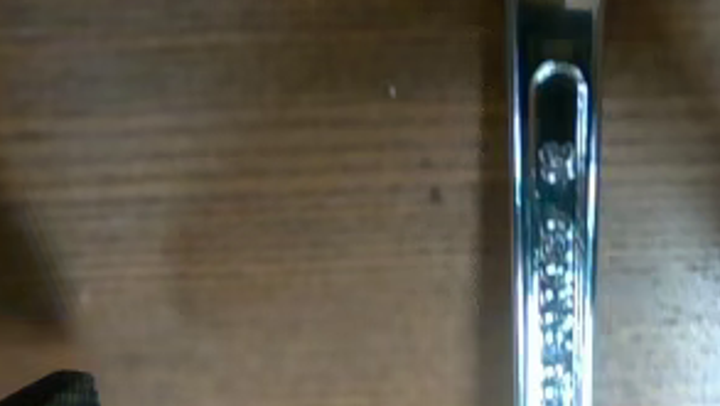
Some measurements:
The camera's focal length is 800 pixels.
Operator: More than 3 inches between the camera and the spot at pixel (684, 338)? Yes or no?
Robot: yes
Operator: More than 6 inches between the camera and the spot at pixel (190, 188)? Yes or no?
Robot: no
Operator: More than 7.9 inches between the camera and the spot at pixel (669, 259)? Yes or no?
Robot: no
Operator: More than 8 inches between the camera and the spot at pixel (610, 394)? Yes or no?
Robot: no
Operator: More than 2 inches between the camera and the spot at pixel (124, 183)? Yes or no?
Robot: yes
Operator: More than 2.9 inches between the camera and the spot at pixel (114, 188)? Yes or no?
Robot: yes
